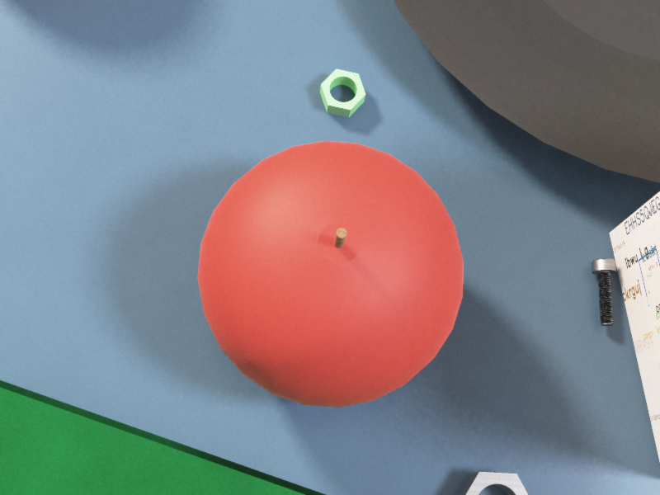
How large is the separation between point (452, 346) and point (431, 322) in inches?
2.23

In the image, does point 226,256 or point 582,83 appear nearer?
point 226,256

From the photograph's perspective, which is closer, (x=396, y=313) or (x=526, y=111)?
(x=396, y=313)

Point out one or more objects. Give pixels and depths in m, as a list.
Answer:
- bolt (605, 287): 0.328 m

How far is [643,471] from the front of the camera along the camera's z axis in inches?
12.58

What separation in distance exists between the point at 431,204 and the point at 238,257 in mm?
53

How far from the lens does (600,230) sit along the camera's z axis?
13.30 inches

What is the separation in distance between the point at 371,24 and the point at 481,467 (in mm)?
149

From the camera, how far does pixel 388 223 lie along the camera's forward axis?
26.5cm

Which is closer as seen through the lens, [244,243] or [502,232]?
[244,243]

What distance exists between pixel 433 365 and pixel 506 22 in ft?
0.376

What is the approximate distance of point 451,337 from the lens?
326 mm

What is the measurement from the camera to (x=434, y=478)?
12.41 inches

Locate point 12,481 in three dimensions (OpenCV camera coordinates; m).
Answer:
(-0.090, 0.066, 0.296)

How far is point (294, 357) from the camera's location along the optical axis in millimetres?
265

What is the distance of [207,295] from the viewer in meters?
0.278

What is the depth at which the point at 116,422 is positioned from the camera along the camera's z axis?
30.4 centimetres

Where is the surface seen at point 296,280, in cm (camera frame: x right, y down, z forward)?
(-0.8, 0.8, 26.0)
